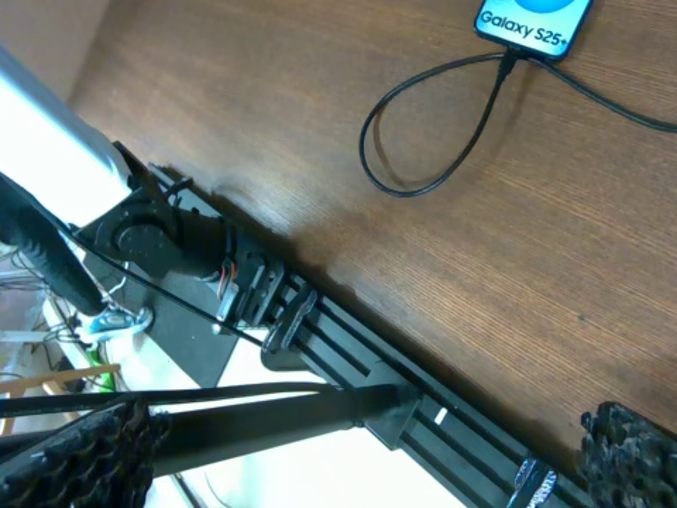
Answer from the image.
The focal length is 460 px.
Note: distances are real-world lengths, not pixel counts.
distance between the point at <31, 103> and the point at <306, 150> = 24.3 cm
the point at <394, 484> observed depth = 35.7 cm
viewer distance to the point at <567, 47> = 32.1 cm
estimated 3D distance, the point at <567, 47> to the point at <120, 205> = 34.9 cm
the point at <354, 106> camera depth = 44.5 cm
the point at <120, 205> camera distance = 35.1 cm
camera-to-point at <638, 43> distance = 30.2 cm
